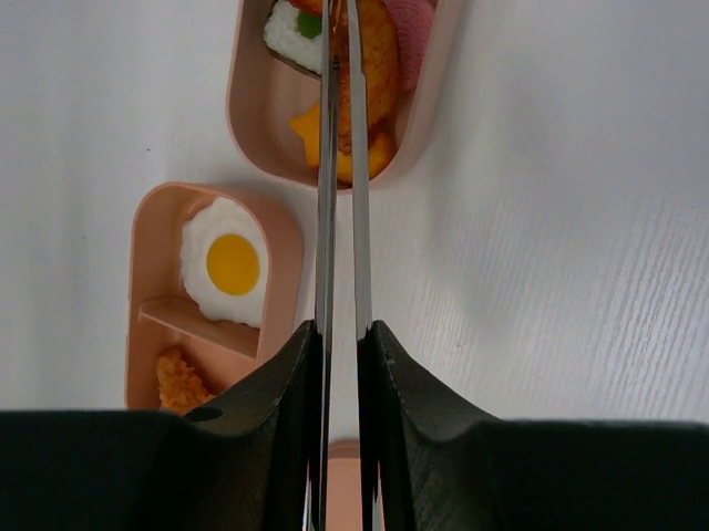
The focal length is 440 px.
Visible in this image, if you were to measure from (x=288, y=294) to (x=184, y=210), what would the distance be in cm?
9.5

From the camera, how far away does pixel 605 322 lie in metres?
0.214

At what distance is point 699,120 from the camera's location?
0.610 feet

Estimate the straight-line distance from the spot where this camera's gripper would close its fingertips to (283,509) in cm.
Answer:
9.1

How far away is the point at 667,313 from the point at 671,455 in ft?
0.693

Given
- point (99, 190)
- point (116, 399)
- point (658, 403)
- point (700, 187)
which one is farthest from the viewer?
point (116, 399)

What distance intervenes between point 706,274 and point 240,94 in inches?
9.49

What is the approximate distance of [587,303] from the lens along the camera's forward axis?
215 millimetres

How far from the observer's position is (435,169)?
232 millimetres

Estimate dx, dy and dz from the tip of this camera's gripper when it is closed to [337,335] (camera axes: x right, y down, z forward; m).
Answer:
(-0.007, 0.021, 0.123)

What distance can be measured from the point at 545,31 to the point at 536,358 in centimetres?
16.2

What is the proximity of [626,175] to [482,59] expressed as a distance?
0.088 metres

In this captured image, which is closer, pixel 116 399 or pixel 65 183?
pixel 65 183

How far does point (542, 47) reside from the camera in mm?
203

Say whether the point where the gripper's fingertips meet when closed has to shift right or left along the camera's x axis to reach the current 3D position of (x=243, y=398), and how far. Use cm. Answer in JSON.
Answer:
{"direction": "left", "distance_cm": 1.7}

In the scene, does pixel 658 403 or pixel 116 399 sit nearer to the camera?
pixel 658 403

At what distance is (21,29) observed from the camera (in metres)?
0.327

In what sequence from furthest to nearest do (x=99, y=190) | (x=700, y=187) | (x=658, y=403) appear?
1. (x=99, y=190)
2. (x=658, y=403)
3. (x=700, y=187)

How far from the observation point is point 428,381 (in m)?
0.095

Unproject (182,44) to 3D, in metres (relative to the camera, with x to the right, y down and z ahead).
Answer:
(-0.111, -0.145, 0.277)

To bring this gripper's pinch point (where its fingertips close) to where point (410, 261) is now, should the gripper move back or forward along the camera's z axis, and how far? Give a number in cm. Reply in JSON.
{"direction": "forward", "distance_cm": 9.7}

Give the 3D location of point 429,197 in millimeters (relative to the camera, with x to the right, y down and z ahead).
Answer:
(41, -39, 235)

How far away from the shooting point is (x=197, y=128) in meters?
0.283

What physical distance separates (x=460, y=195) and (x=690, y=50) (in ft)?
0.370

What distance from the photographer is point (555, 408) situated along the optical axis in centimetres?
23.0

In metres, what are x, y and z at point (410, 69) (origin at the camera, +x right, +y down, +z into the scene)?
(0.028, -0.101, 0.218)
